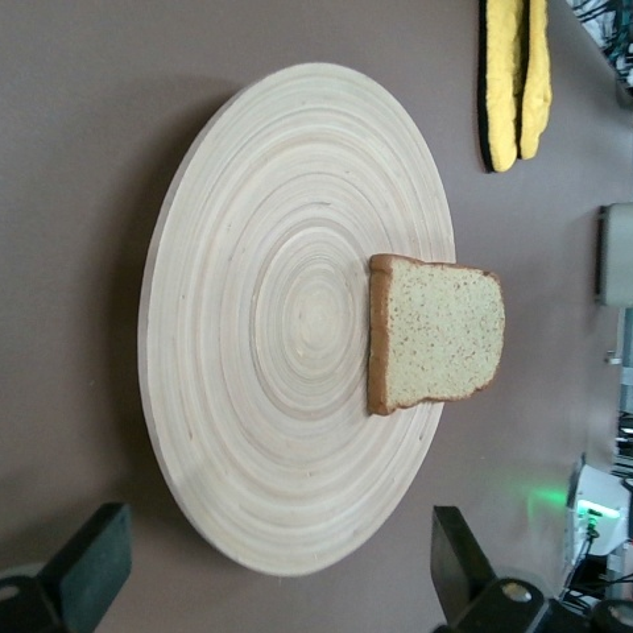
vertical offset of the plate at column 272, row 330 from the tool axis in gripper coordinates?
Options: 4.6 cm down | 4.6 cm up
4.6 cm up
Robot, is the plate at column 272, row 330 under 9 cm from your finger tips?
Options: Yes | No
No
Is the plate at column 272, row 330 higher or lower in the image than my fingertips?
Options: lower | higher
higher
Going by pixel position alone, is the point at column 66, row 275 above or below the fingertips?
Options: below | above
above
